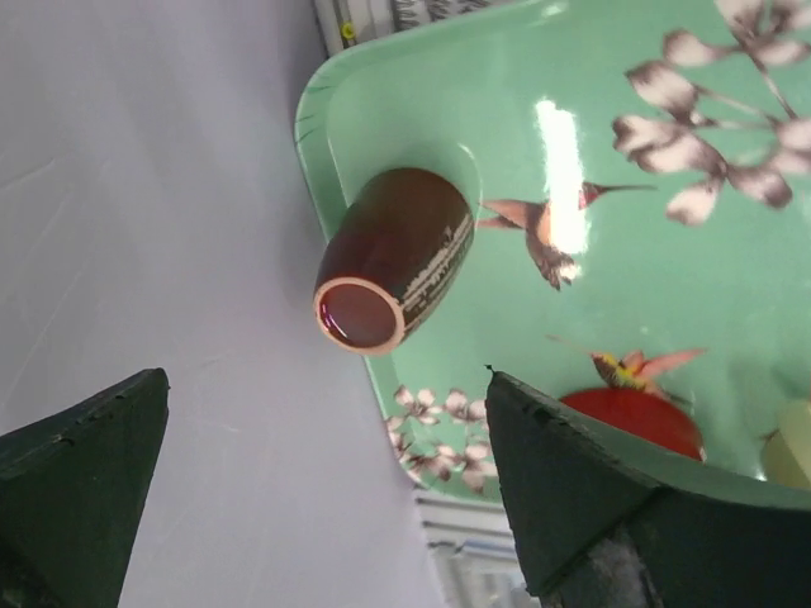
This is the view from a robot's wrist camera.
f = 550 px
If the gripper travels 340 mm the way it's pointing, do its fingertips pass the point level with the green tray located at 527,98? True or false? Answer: True
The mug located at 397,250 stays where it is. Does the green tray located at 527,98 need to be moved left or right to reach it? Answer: Left
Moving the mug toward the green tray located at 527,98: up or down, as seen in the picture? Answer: Up
